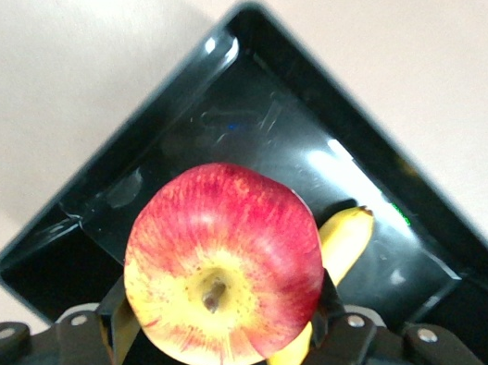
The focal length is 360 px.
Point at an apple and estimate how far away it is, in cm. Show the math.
Position in the image: (224, 267)
Edges: (129, 237), (318, 299)
Span in pixels = √((318 − 129)² + (299 − 237)²) = 199 px
Physical span ≈ 7.0 cm
Distance from the camera = focal length × physical span ÷ span in pixels = 360 × 7.0 ÷ 199 = 12.7 cm
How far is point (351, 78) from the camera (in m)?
0.318
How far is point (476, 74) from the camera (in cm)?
32.1
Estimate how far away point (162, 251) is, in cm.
11.6
